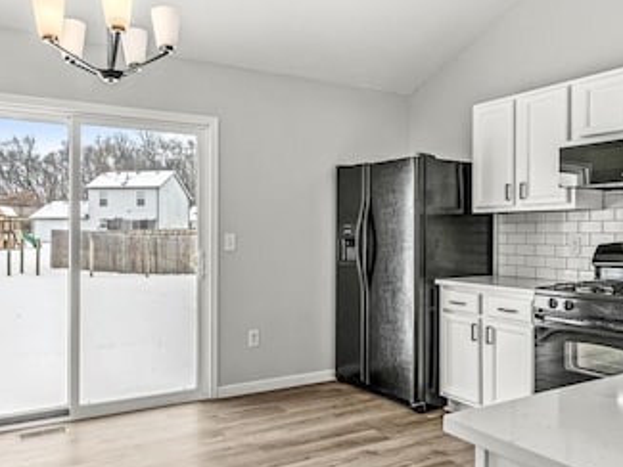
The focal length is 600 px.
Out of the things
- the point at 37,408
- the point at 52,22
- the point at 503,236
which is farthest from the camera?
the point at 503,236

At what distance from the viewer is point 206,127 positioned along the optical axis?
13.9 ft

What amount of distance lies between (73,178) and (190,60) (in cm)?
117

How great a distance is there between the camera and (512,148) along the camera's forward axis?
156 inches

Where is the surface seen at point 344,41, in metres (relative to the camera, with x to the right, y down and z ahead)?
(0.23, -1.40, 4.38)

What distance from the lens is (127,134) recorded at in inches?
158

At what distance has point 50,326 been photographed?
3752 millimetres

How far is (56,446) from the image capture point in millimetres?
3312

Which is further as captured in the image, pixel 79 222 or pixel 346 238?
pixel 346 238

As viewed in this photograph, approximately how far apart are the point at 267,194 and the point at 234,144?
445 mm

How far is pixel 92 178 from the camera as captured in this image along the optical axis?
3866 millimetres

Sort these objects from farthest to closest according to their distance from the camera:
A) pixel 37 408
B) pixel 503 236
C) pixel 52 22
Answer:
pixel 503 236 > pixel 37 408 > pixel 52 22

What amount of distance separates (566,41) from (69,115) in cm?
325

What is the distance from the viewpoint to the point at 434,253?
4.11 metres

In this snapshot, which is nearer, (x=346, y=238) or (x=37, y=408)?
(x=37, y=408)

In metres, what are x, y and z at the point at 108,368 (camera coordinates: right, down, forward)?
(-1.36, 0.90, 3.93)

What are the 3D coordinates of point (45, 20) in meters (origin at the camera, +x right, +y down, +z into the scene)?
(-1.01, -0.81, 2.24)

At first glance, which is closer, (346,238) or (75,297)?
(75,297)

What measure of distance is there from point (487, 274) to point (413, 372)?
96 centimetres

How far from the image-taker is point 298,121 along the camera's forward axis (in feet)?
15.3

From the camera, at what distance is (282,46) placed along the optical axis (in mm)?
4294

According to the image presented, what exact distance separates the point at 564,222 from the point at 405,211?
40.9 inches

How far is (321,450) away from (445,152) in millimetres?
2646
